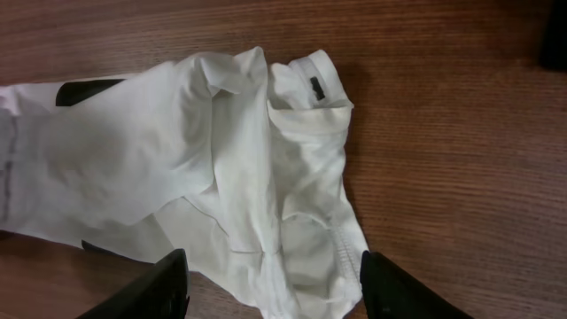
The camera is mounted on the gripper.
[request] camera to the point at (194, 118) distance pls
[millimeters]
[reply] 163
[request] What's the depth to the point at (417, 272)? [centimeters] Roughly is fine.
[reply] 18
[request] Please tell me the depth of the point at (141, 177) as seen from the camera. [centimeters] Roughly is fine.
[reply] 19
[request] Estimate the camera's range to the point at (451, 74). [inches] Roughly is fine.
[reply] 7
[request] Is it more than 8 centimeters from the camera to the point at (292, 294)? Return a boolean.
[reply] True
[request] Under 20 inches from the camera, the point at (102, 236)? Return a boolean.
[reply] True
